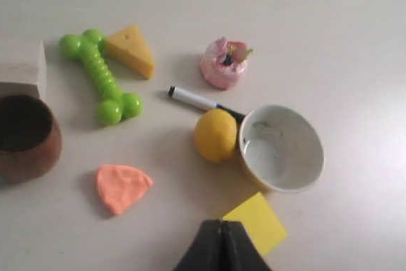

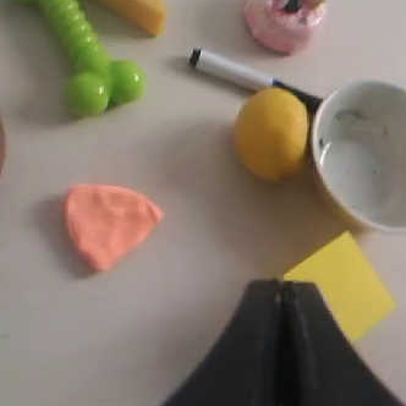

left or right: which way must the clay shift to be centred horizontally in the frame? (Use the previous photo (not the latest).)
right

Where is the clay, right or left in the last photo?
left

